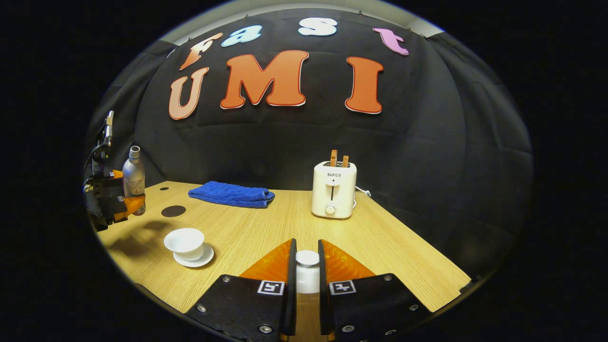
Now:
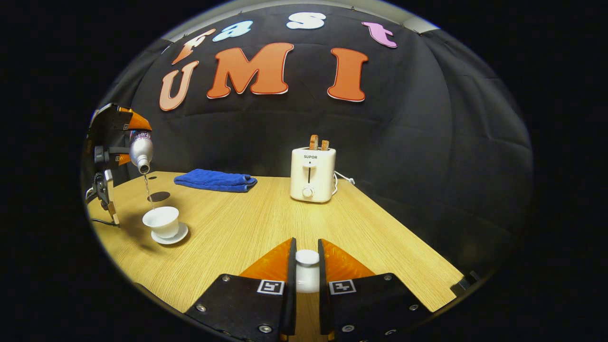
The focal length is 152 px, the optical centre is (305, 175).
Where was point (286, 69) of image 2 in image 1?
[302, 79]
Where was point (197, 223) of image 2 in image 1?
[220, 242]
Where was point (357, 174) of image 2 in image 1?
[374, 186]
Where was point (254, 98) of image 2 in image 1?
[271, 110]
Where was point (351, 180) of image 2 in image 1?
[368, 193]
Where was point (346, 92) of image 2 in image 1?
[364, 104]
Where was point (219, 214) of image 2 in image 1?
[242, 232]
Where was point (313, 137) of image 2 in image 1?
[334, 152]
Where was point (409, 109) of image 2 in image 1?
[424, 120]
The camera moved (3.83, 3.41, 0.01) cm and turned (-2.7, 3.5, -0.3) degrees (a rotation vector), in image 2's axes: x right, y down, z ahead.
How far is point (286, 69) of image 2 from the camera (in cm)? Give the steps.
In image 1: (302, 79)
Lens distortion: too large to triangulate
Estimated depth ~ 47.9 cm
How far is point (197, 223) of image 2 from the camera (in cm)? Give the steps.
In image 1: (220, 242)
Lens distortion: too large to triangulate
Estimated depth ~ 26.5 cm
